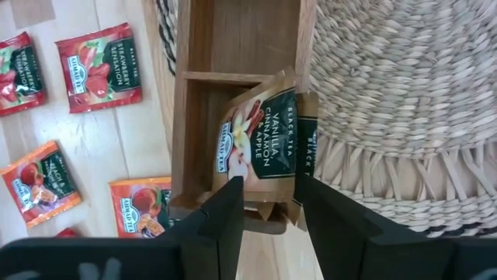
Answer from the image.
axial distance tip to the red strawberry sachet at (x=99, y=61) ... 0.132 metres
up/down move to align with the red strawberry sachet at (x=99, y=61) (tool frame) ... 0.045 metres up
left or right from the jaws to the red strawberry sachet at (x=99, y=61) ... Left
